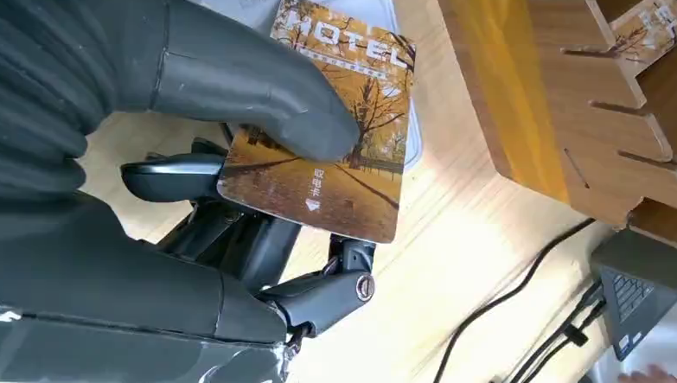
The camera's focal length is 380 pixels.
Q: Find out if the spot at pixel (x=632, y=107) is farther than 8cm from the camera
(Y/N)
A: Y
Q: Camera-to-spot at pixel (x=574, y=105) range? Roughly is fine.
A: 16cm
Q: What's the length of the vector from the spot at pixel (x=460, y=320) to the spot at pixel (x=632, y=107)? Roughly is fine.
A: 21cm
